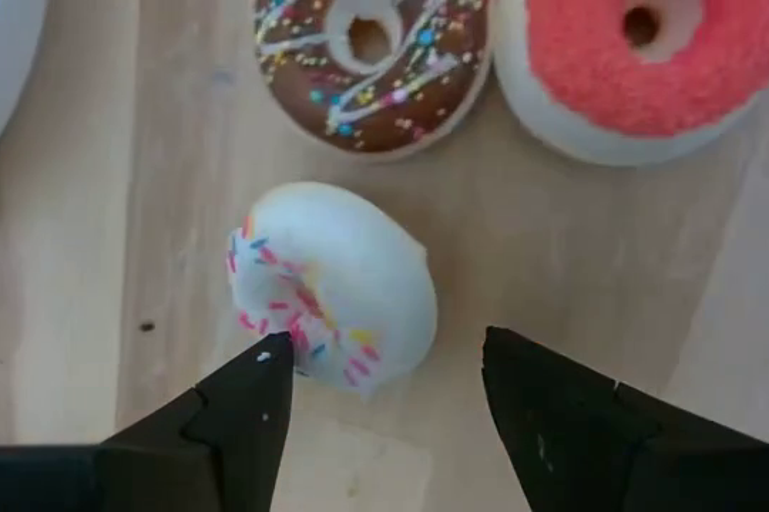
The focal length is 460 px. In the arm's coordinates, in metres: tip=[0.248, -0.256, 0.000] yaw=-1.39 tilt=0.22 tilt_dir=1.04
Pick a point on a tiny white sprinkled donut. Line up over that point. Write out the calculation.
Tiny white sprinkled donut: at (331, 286)
Spot straight below the gripper: (383, 340)
Gap right in the image ~ -0.010 m
Gap up in the image ~ 0.015 m
Image right, in the arm's axes = (cos(yaw), sin(yaw)) = (cos(-1.39), sin(-1.39)) = (0.180, -0.984)
Image up, in the arm's axes = (-sin(yaw), cos(yaw)) = (0.984, 0.180)
Move = gap right * image right + gap up * image up = -0.010 * (0.180, -0.984) + 0.015 * (0.984, 0.180) = (0.013, 0.013) m
Target = tip + move = (0.248, -0.256) + (0.013, 0.013) = (0.261, -0.243) m
Length of the move = sqrt(0.013**2 + 0.013**2) = 0.018 m
Lined up already (within 0.02 m)? 0.018 < 0.02, so yes
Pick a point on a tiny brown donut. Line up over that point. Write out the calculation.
Tiny brown donut: at (373, 59)
Spot straight below the gripper: (383, 340)
Gap right in the image ~ -0.003 m
Gap up in the image ~ 0.063 m
Image right, in the arm's axes = (cos(yaw), sin(yaw)) = (cos(-1.39), sin(-1.39)) = (0.180, -0.984)
Image up, in the arm's axes = (-sin(yaw), cos(yaw)) = (0.984, 0.180)
Move = gap right * image right + gap up * image up = -0.003 * (0.180, -0.984) + 0.063 * (0.984, 0.180) = (0.061, 0.014) m
Target = tip + move = (0.248, -0.256) + (0.061, 0.014) = (0.309, -0.242) m
Length of the move = sqrt(0.061**2 + 0.014**2) = 0.063 m
Lined up already (within 0.02 m)? 0.063 >= 0.02, so no
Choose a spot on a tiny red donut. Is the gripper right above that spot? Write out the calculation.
Tiny red donut: at (637, 64)
Spot straight below the gripper: (383, 340)
Gap right in the image ~ 0.044 m
Gap up in the image ~ 0.058 m
Image right, in the arm's axes = (cos(yaw), sin(yaw)) = (cos(-1.39), sin(-1.39)) = (0.180, -0.984)
Image up, in the arm's axes = (-sin(yaw), cos(yaw)) = (0.984, 0.180)
Move = gap right * image right + gap up * image up = 0.044 * (0.180, -0.984) + 0.058 * (0.984, 0.180) = (0.065, -0.033) m
Target = tip + move = (0.248, -0.256) + (0.065, -0.033) = (0.313, -0.289) m
Length of the move = sqrt(0.065**2 + (-0.033)**2) = 0.073 m
Lined up (within 0.02 m)? 0.073 >= 0.02, so no
